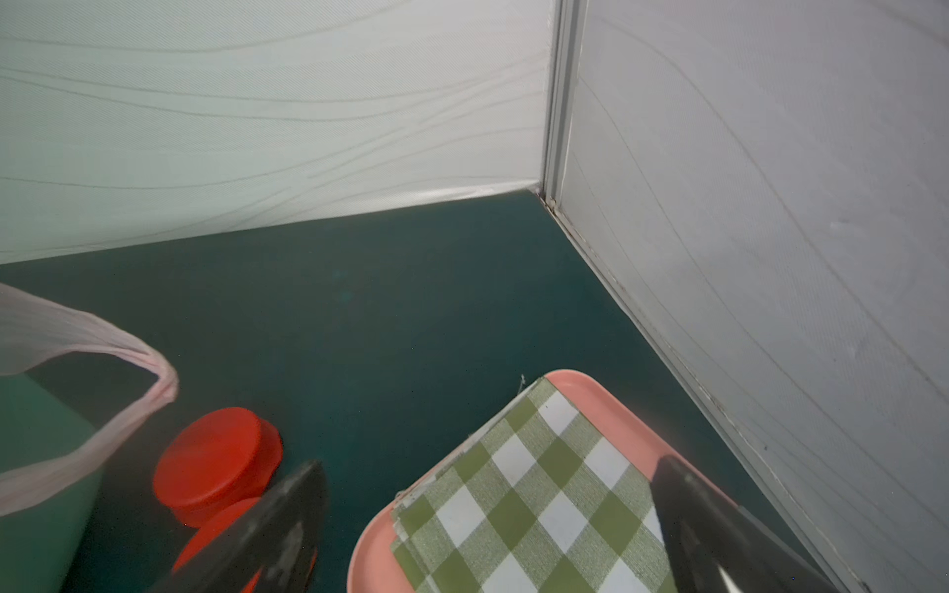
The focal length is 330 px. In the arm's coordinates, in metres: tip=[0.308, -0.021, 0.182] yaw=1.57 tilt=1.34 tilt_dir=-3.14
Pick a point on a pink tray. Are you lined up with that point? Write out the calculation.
Pink tray: at (580, 382)
Going straight down, the gripper lands: below the image
Gap right in the image ≈ 0.083 m
Gap up in the image ≈ 0.142 m
Image right, in the arm's axes = (cos(yaw), sin(yaw)) = (cos(1.57), sin(1.57)) = (0.001, 1.000)
Image up, in the arm's axes = (-sin(yaw), cos(yaw)) = (-1.000, 0.001)
Move = gap right × image right + gap up × image up = 0.083 × (0.001, 1.000) + 0.142 × (-1.000, 0.001) = (-0.142, 0.083) m
New position = tip + move = (0.308, -0.021) + (-0.142, 0.083) = (0.166, 0.062) m
Length of the move = √((-0.142)² + 0.083²) = 0.164 m
Lined up (within 0.02 m)? 0.164 ≥ 0.02, so no
